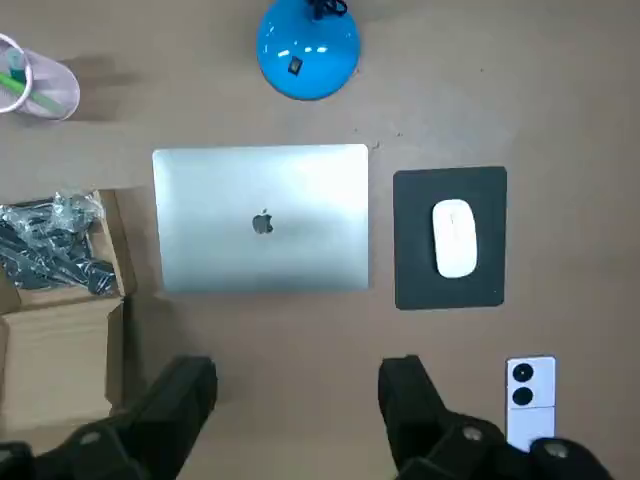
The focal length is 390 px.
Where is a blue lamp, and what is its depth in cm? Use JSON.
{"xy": [308, 41], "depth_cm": 52.2}
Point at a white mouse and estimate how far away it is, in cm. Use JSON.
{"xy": [452, 238], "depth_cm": 54.3}
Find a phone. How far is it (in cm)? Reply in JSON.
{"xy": [529, 398], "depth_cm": 60.2}
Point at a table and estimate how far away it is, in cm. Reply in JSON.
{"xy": [570, 110], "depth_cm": 53.8}
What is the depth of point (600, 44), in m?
0.524
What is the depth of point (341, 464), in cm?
62.6
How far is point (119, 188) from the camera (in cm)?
56.2
